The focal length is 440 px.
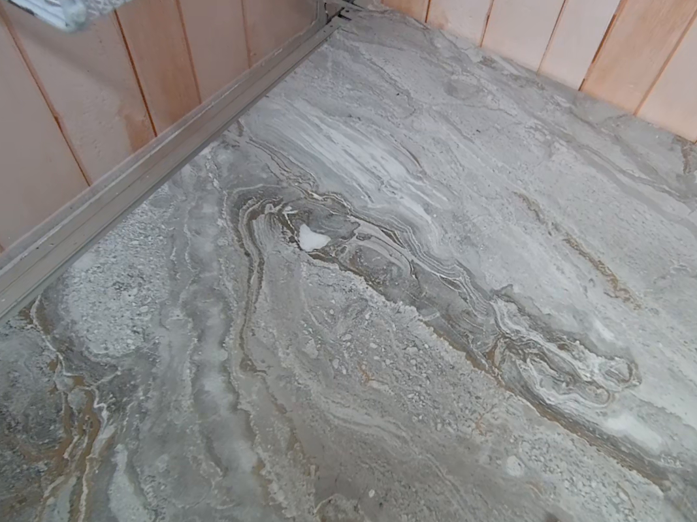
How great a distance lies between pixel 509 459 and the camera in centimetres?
21.7

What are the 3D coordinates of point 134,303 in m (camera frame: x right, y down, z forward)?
(-0.115, 0.024, 0.269)

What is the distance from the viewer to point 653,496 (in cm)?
20.5

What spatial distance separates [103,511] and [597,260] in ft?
1.068

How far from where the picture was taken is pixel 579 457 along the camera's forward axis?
0.218 m

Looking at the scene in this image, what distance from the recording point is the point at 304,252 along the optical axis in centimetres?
29.5

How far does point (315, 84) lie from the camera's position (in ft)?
1.329

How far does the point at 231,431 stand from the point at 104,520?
0.059 metres

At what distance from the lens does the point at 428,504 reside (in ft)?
0.670

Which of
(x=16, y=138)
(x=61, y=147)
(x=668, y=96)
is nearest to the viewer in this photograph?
(x=16, y=138)

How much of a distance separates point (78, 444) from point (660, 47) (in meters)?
0.544

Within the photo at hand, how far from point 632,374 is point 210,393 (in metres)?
0.251

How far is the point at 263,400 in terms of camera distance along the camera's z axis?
23.5cm

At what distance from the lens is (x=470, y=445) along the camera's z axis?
0.727ft

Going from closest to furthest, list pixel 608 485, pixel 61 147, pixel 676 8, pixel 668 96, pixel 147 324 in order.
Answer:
pixel 608 485, pixel 147 324, pixel 61 147, pixel 676 8, pixel 668 96

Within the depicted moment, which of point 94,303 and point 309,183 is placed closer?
point 94,303

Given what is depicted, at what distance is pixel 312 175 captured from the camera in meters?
0.339

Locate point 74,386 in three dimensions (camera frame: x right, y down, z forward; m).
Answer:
(-0.132, 0.060, 0.239)

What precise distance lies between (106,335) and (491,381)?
0.211m

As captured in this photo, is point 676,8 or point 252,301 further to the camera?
point 676,8

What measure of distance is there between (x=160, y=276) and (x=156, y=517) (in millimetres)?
126

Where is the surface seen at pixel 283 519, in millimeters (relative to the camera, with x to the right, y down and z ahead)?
(-29, 112, 201)

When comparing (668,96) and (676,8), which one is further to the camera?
(668,96)
